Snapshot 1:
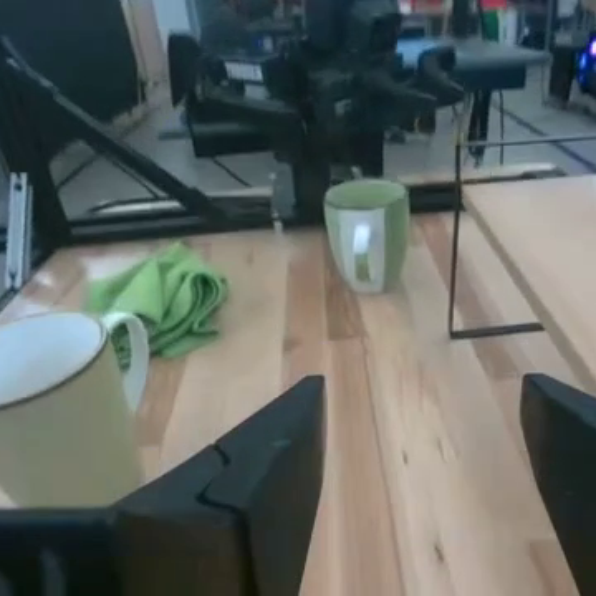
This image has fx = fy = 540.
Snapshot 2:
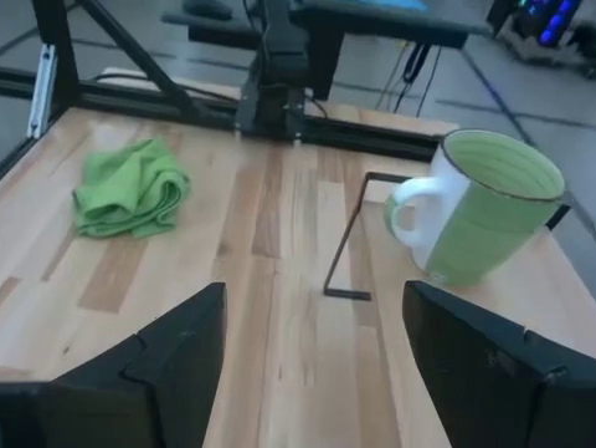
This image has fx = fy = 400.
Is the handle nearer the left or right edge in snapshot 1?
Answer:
Left
